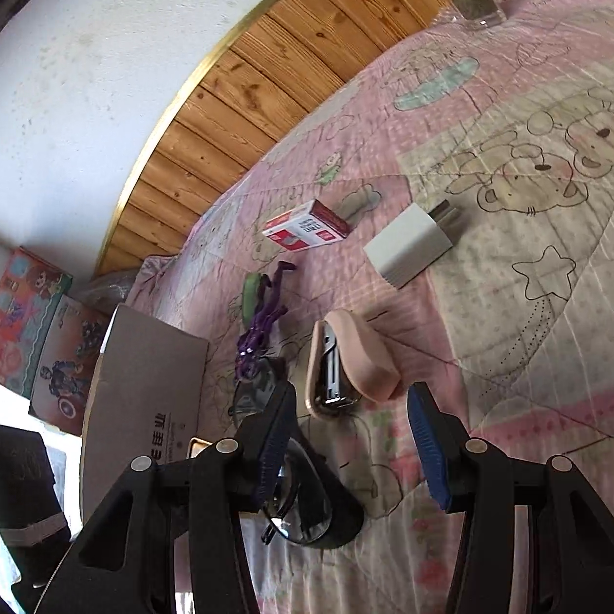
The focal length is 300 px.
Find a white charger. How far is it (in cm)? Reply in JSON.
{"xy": [411, 245], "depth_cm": 15.3}
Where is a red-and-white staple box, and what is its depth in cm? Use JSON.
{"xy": [305, 227], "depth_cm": 22.1}
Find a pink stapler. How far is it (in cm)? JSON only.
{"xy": [351, 361], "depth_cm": 14.3}
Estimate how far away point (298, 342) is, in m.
0.212
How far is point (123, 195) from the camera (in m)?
0.543
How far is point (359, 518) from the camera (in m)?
0.123
